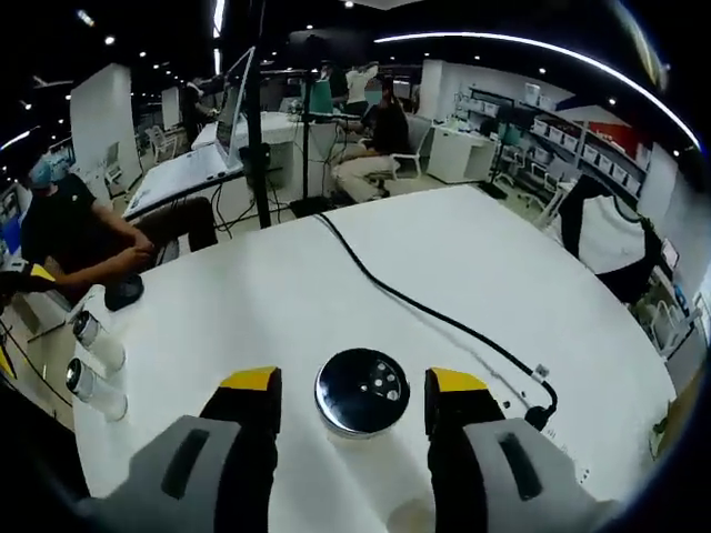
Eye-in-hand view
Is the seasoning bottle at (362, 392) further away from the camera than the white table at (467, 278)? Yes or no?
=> no
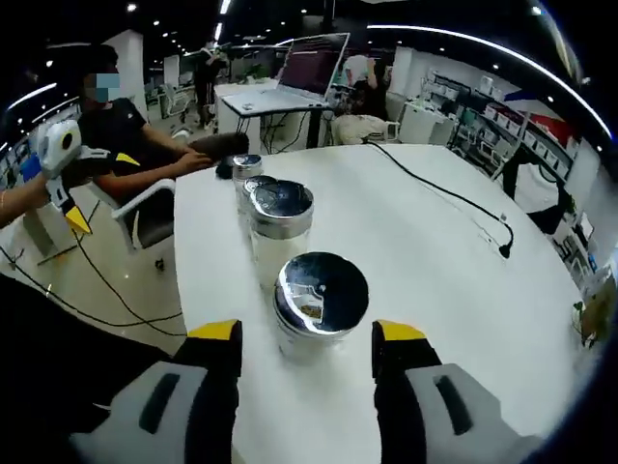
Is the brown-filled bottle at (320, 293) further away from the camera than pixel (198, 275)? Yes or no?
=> no
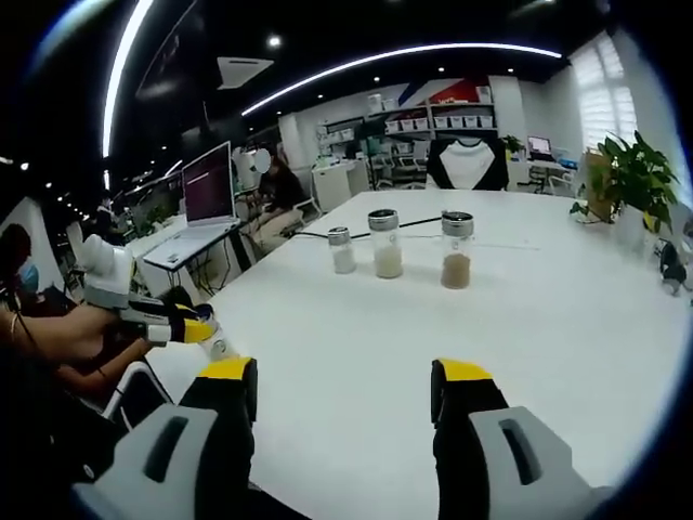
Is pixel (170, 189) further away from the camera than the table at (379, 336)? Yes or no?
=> yes
